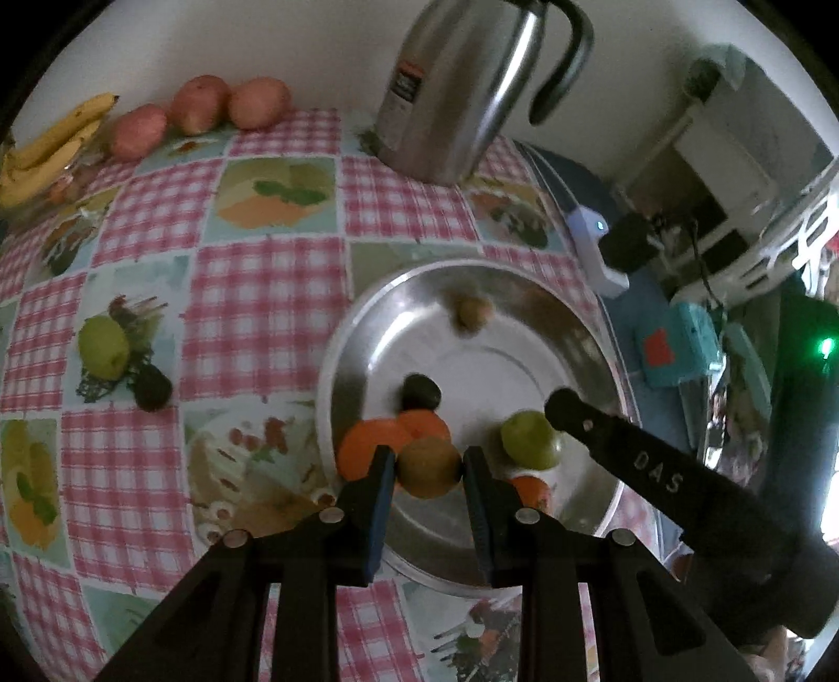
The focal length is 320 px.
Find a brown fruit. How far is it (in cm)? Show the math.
Position in the image: (429, 466)
Endpoints: (429, 436), (429, 499)
Span in the image = 499 - 436 = 63 px
True span ~ 2.5 cm
Distance from the camera = focal length * true span / span in the image = 320 * 2.5 / 63 = 12.7 cm
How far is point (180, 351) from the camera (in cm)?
16.8
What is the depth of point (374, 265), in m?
0.235
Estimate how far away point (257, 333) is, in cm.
19.0
